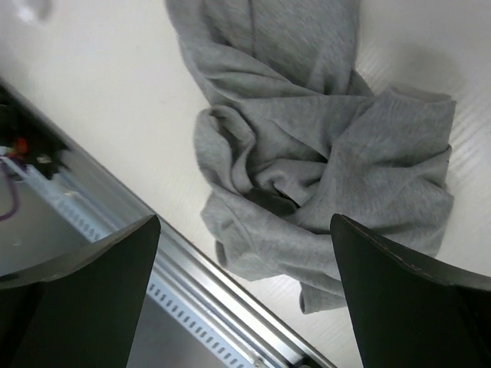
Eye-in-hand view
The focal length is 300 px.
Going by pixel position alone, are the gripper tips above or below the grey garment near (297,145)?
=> below
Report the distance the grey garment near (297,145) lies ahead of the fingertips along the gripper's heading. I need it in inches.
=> 3.9
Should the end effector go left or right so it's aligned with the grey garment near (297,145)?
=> right
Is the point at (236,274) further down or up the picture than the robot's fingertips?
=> down
